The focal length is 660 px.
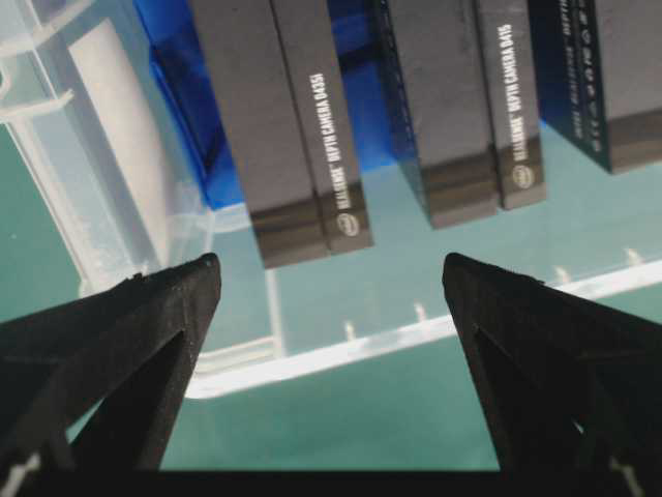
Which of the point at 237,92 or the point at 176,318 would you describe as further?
the point at 237,92

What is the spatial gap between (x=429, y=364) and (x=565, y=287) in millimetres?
213

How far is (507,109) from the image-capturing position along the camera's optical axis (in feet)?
0.943

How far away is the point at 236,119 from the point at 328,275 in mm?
89

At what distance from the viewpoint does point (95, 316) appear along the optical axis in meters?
0.112

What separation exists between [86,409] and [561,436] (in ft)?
0.282

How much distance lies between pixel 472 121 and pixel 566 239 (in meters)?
0.070

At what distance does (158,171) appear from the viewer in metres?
0.301

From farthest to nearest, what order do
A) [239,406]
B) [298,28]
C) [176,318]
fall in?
[239,406], [298,28], [176,318]

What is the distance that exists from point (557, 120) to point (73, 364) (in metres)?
0.315

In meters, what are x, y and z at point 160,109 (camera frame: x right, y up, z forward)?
(-0.078, 0.066, 0.322)

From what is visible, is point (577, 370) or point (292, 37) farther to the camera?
point (292, 37)

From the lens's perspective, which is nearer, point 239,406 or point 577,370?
point 577,370

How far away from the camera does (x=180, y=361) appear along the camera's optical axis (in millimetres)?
140

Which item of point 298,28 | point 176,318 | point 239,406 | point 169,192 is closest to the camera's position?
point 176,318

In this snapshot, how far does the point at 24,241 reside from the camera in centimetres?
39.9

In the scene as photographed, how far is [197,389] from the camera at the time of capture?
0.267 meters

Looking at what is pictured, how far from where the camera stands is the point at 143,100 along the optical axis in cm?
30.0

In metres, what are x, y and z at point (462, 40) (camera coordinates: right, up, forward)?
(0.059, 0.084, 0.273)

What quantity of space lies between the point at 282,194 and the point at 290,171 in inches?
0.43

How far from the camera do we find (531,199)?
0.308 meters

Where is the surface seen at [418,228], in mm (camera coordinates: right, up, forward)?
(50, 8, 335)

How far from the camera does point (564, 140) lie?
1.232 feet
